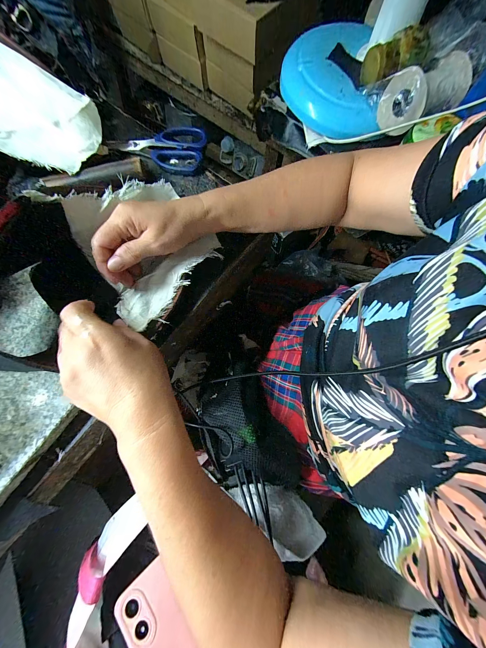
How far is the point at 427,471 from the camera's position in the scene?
16.1 cm

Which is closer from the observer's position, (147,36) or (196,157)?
(196,157)

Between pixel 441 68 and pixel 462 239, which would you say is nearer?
pixel 462 239

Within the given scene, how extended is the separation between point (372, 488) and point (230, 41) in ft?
3.09

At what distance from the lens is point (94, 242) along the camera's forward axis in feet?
0.71

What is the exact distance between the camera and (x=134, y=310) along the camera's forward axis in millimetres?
250

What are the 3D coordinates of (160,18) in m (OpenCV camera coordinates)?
(-0.254, -0.935, 0.674)

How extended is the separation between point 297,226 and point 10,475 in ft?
1.39

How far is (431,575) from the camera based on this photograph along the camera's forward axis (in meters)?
0.13

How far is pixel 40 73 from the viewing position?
0.881ft

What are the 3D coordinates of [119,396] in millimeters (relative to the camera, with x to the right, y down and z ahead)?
(-95, 55, 169)

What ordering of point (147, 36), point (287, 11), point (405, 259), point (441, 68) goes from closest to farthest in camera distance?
point (405, 259)
point (441, 68)
point (287, 11)
point (147, 36)

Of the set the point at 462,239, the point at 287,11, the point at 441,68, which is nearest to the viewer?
the point at 462,239

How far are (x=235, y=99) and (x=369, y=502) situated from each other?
101.2 centimetres

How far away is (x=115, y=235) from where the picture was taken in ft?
0.72

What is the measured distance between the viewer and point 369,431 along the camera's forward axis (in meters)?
0.20

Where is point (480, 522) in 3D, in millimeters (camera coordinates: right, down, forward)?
(133, 111, 123)

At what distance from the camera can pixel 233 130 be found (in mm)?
798

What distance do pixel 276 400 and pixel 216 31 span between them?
0.90 metres

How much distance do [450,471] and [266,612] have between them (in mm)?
162

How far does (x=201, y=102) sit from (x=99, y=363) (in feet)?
3.47

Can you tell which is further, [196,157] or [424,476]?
[196,157]

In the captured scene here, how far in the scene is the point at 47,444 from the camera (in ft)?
0.77
